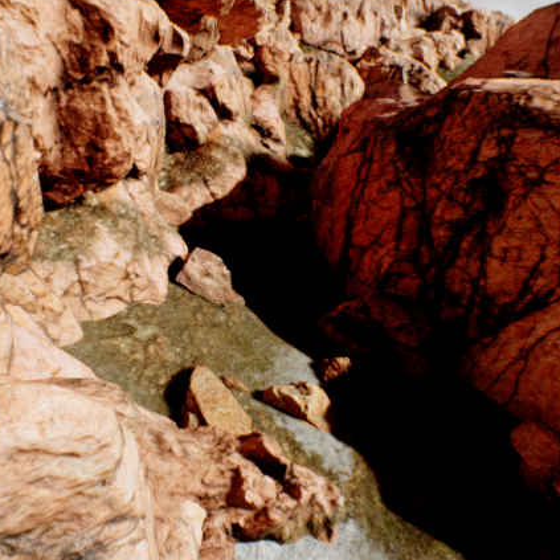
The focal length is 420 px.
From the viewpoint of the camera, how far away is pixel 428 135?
22.1m

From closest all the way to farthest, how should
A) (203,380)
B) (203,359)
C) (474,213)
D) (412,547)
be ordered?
1. (412,547)
2. (203,380)
3. (203,359)
4. (474,213)

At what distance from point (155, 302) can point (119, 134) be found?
713cm

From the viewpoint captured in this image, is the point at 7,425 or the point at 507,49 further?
the point at 507,49

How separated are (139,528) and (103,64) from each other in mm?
14027

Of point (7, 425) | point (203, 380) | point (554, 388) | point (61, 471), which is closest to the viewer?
point (7, 425)

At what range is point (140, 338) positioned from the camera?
16.0 m

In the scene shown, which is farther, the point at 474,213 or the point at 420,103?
the point at 420,103

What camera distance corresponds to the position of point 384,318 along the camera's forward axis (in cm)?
1923

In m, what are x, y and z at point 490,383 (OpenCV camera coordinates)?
(8.44, 4.20, 19.01)

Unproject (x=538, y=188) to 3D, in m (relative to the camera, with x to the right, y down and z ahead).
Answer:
(9.87, -3.62, 17.98)

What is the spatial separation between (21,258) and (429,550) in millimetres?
14558

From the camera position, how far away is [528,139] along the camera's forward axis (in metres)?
18.3

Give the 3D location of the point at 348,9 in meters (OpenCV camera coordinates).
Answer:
(8.83, -36.20, 57.07)

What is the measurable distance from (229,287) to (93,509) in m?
14.7

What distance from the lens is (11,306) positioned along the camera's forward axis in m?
12.4

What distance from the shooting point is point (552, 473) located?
13.7 metres

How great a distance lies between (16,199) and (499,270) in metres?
18.2

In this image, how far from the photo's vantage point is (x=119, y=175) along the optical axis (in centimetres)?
1648

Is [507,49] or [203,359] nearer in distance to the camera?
[203,359]

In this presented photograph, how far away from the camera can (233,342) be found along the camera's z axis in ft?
57.8

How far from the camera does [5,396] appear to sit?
515 cm

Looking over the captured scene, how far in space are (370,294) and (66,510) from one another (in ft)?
51.6
